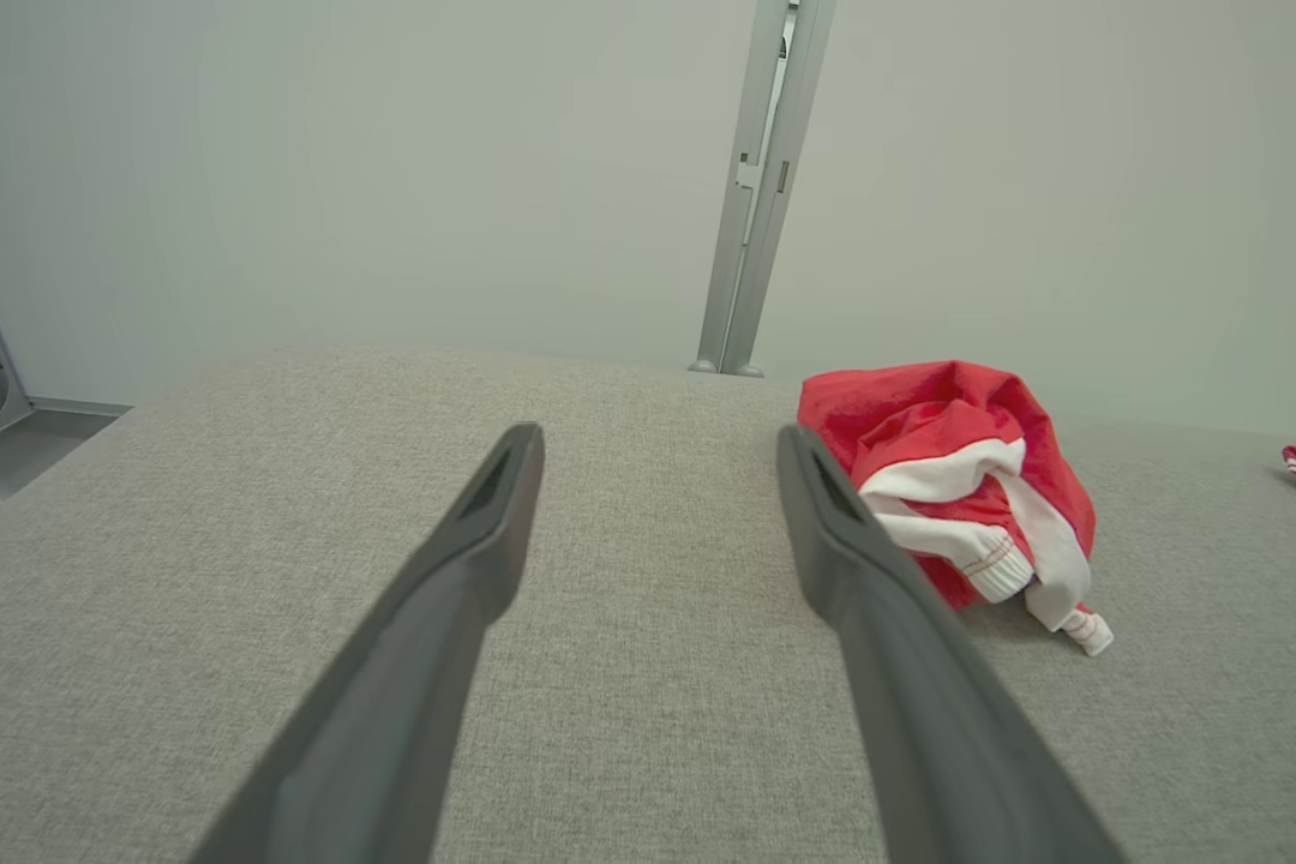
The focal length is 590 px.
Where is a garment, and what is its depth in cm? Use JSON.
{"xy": [955, 469], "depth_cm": 21.2}
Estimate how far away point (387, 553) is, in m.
0.260
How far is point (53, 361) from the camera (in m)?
0.787
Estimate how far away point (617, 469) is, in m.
0.328
